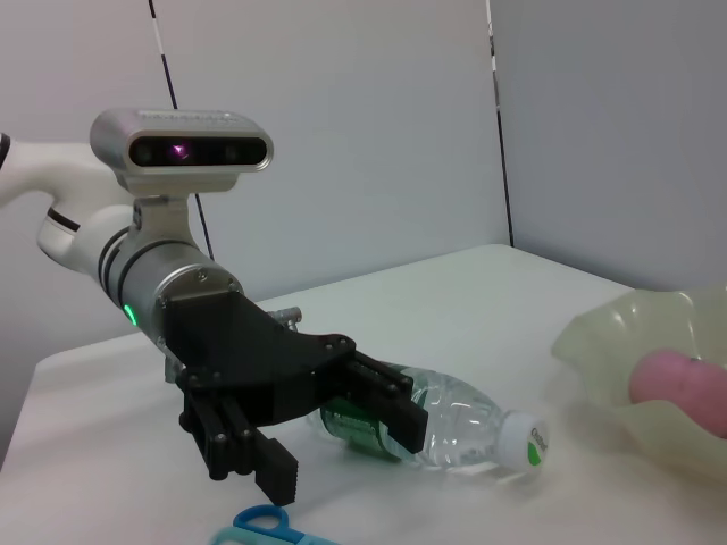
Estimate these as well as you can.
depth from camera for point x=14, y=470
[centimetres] 53.4
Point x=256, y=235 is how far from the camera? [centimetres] 85.3
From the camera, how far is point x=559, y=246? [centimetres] 84.8
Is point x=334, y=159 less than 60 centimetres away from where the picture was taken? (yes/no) no
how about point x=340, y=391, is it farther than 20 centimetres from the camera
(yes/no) yes
